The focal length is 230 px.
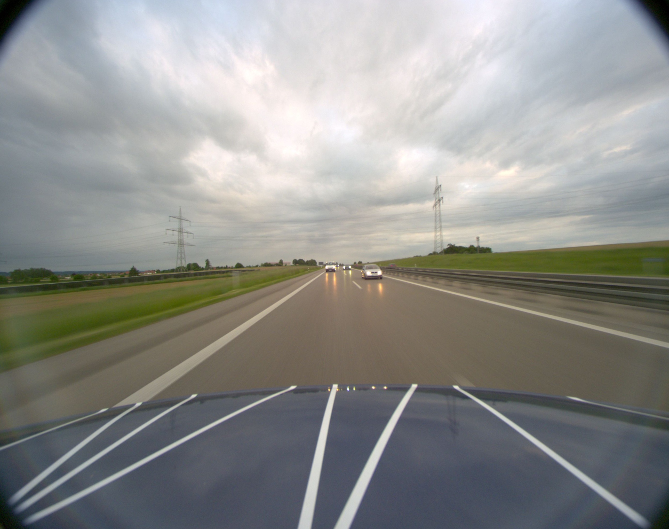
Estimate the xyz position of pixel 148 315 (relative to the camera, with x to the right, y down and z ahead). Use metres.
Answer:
(-7.42, 1.93, 9.31)

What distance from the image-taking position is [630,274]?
19.2 meters

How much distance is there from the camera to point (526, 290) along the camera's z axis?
27.3 feet

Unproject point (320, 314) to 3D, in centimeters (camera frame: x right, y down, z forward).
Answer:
(-52, 159, 793)

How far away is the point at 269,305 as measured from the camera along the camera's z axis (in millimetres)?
9924

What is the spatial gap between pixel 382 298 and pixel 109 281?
86039 millimetres

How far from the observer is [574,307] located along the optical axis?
8215 mm

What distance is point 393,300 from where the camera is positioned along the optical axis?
33.4 ft

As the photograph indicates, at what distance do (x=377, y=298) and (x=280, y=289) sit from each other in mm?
8372

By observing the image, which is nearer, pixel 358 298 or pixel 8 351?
pixel 8 351

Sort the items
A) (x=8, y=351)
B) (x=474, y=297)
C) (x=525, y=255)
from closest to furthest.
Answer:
(x=8, y=351) < (x=474, y=297) < (x=525, y=255)

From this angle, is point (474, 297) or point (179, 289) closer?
point (474, 297)

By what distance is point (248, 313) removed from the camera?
835cm

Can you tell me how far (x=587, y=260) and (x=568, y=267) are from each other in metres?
4.00

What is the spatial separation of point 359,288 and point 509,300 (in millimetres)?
8201

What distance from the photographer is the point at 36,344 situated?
5.87 meters

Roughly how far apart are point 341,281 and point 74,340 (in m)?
16.7

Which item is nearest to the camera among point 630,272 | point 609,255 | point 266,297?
point 266,297

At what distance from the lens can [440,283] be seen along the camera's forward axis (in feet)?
58.9

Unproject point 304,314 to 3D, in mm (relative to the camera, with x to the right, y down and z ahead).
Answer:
(-1063, 1603, 7960)

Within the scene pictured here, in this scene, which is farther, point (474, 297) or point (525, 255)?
point (525, 255)

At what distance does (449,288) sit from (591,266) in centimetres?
2171

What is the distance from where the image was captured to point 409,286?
50.5 ft
